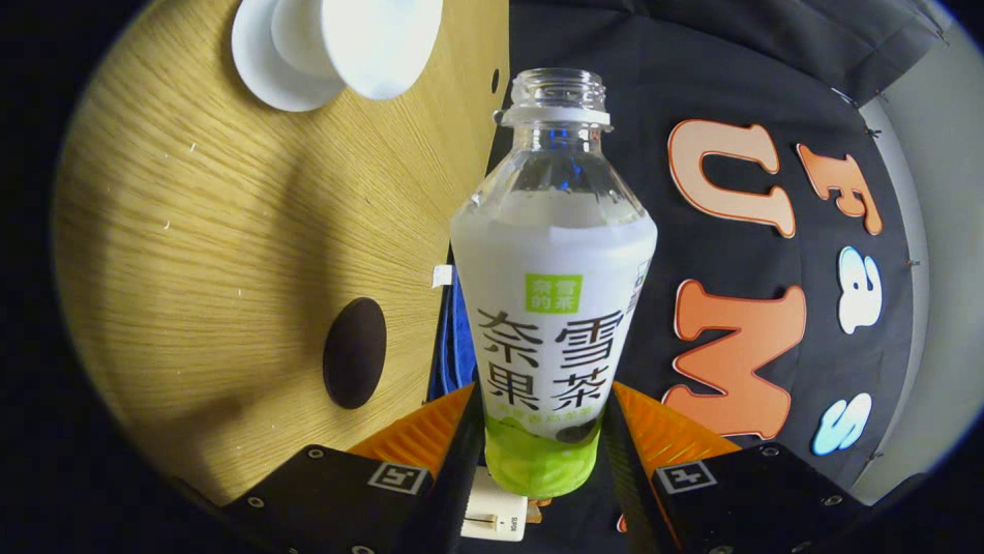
Question: Give me the range from the camera to the bottle. (Unit: centimetres)
Answer: About 7.1 cm

Question: How wide should I open the fingers to get around the bottle (centimetres)?
Answer: About 4.9 cm

